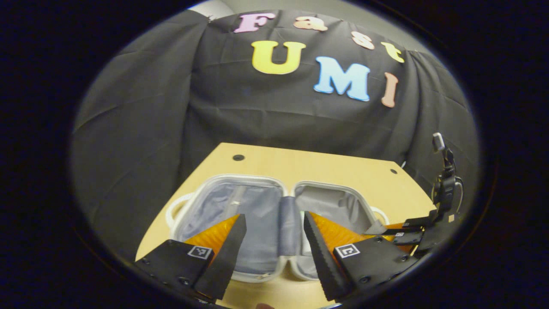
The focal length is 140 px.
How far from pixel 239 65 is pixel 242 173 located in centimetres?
82.0

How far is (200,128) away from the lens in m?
0.949

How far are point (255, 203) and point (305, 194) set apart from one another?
0.159m

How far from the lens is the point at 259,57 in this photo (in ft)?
2.238

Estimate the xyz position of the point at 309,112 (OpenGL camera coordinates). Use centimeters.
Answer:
(24.4, 35.6, -85.8)

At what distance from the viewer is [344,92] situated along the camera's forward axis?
76.2cm

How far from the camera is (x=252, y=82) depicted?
780 millimetres

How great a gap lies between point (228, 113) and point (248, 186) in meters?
0.708

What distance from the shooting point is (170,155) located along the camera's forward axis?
2.843 feet

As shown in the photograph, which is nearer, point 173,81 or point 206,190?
point 206,190

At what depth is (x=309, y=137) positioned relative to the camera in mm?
943

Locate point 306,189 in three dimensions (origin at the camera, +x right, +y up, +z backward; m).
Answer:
(0.100, -0.107, -0.404)

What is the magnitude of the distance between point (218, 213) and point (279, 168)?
0.347m

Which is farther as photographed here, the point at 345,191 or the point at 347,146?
the point at 347,146

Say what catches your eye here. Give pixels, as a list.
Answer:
- suitcase (274, 206)

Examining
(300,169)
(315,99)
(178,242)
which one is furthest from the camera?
(315,99)

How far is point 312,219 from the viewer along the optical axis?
0.123m

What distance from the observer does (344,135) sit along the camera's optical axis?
0.911m
